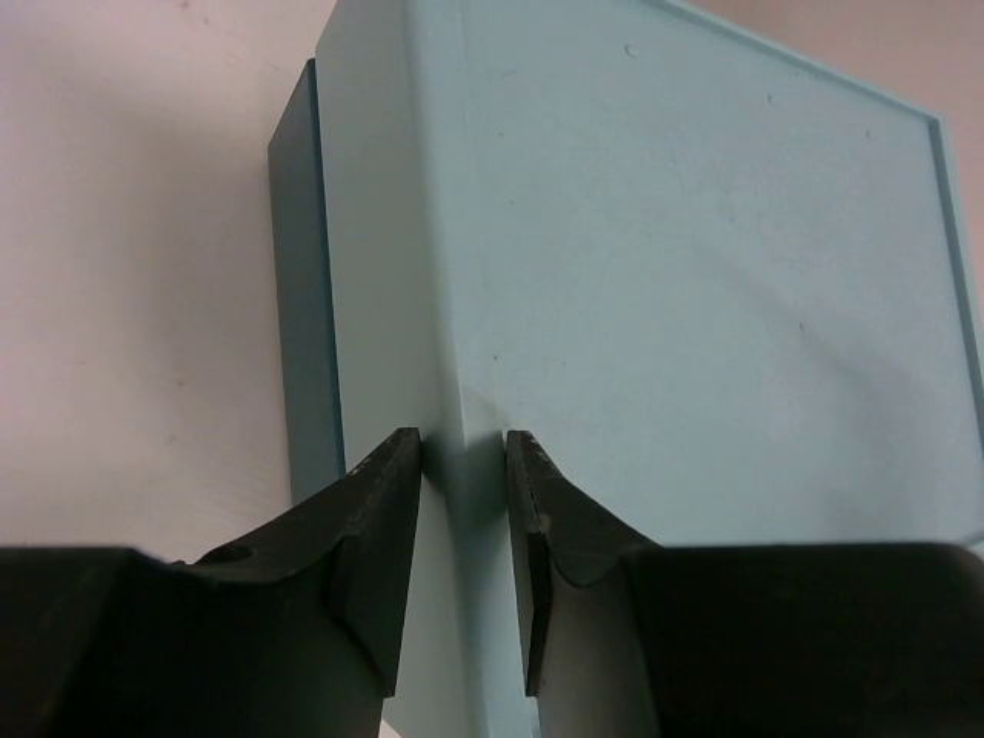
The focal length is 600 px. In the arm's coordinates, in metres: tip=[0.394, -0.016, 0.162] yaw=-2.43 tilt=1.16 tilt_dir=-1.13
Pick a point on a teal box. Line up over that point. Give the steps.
Teal box: pixel (691, 277)
Spot straight below the gripper: (472, 443)
Gap right in the picture ≈ 0.097 m
Gap up in the picture ≈ 0.065 m
Picture right, in the arm's axes = (cos(yaw), sin(yaw)) = (cos(-2.43), sin(-2.43)) = (-0.757, -0.653)
Picture up, in the arm's axes = (-sin(yaw), cos(yaw)) = (0.653, -0.757)
Move = gap right × picture right + gap up × picture up = 0.097 × (-0.757, -0.653) + 0.065 × (0.653, -0.757) = (-0.031, -0.113) m
New position = tip + move = (0.394, -0.016) + (-0.031, -0.113) = (0.363, -0.129) m
Distance to move = √((-0.031)² + (-0.113)²) = 0.117 m
Lined up already (within 0.02 m)? 0.117 ≥ 0.02, so no
